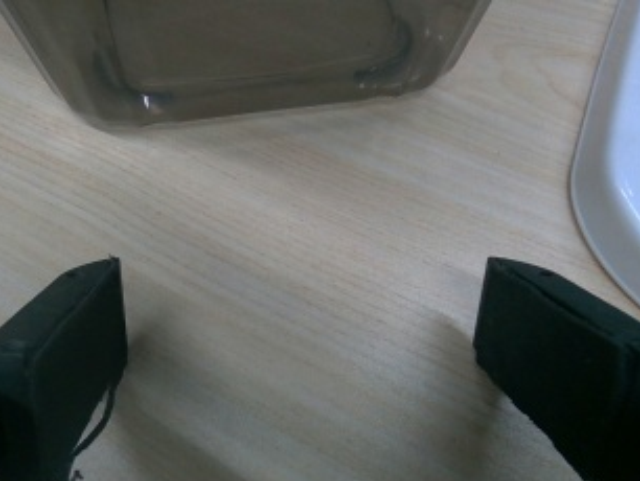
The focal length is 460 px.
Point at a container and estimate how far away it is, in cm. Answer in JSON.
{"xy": [149, 61], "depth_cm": 11.2}
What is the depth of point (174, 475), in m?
0.091
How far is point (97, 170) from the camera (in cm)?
12.9
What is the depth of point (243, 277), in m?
0.112
